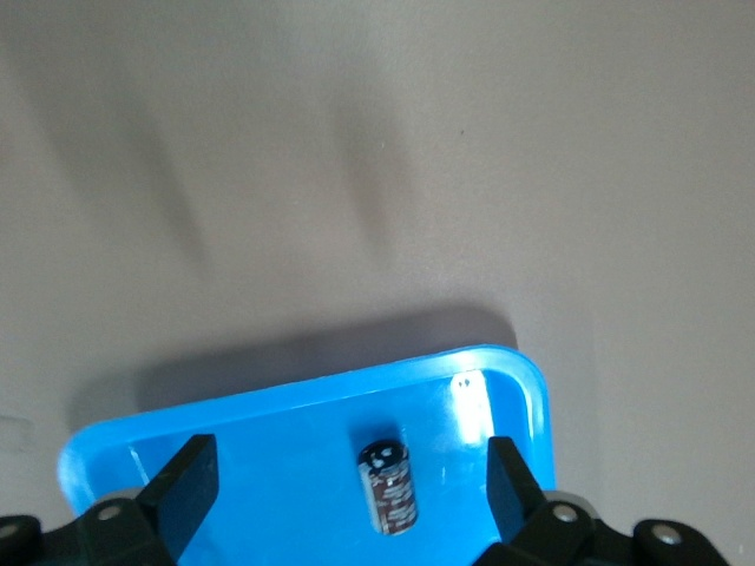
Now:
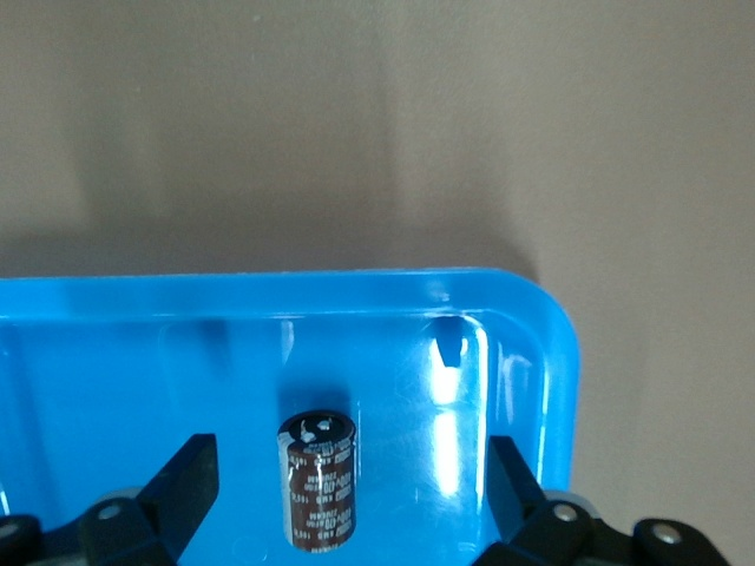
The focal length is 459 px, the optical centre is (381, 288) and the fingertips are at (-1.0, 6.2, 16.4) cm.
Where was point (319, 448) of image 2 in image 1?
[388, 471]
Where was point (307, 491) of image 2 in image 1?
[385, 498]
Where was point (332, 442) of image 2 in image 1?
[396, 465]
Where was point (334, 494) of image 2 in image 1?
[402, 497]
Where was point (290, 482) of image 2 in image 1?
[373, 495]
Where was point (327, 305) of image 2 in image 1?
[379, 386]
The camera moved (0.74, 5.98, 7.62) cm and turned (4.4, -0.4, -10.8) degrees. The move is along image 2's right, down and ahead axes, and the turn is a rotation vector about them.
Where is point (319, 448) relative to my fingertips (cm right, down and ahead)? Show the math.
Match in image 1: (388, 471)
Lens distortion: small
Without the rotation = (388, 471) rotated by (-4.4, 0.4, 10.8) degrees = (352, 511)
Parallax in y = 511 - 448 = 63 px
Pixels from centre = 511 - 288 = 223 px
Depth = (focal length * move down - pixels from centre * move ahead) / parallax = (459 * 5.98 - 223 * 7.62) / 63 = (2744.82 - 1699.26) / 63 = 1045.56 / 63 = 16.6 cm
Right of the camera = (x - centre x) * depth / focal length = (319 - 381) * 16.6 / 459 = -2.2 cm
Down from the camera = (y - centre y) * depth / focal length = (448 - 288) * 16.6 / 459 = 5.8 cm
From the fingertips = (right, down, depth) - fingertips = (-2.2, 5.8, 16.6) - (-1.0, 6.2, 16.4) = (-1.2, -0.4, 0.2) cm
If I closed now, would that point be between the fingertips? yes
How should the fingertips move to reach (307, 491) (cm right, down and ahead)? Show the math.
Match in image 1: (385, 498)
Lens distortion: small
Without the rotation = (385, 498) rotated by (-4.4, 0.4, 10.8) degrees = (344, 539)
Parallax in y = 539 - 491 = 48 px
Pixels from centre = 539 - 288 = 251 px
Depth = (focal length * move down - pixels from centre * move ahead) / parallax = (459 * 5.98 - 251 * 7.62) / 48 = (2744.82 - 1912.62) / 48 = 832.2 / 48 = 17.3 cm
Right of the camera = (x - centre x) * depth / focal length = (307 - 381) * 17.3 / 459 = -2.8 cm
Down from the camera = (y - centre y) * depth / focal length = (491 - 288) * 17.3 / 459 = 7.7 cm
From the fingertips = (right, down, depth) - fingertips = (-2.8, 7.7, 17.3) - (-1.0, 6.2, 16.4) = (-1.8, 1.5, 0.9) cm
If I closed now, would that point be between the fingertips? maybe
